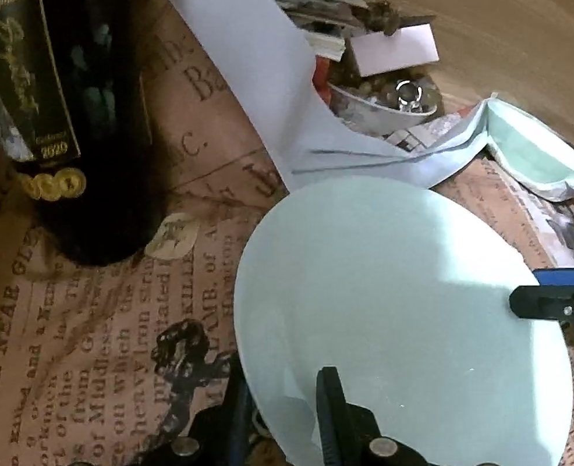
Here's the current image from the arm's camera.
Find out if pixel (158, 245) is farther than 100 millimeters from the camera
Yep.
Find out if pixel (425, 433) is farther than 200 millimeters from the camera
Nope.
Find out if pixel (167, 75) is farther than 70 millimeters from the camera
Yep.
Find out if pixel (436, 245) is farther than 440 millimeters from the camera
Nope.
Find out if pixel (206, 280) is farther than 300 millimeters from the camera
Nope.
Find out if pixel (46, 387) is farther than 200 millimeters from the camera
Nope.
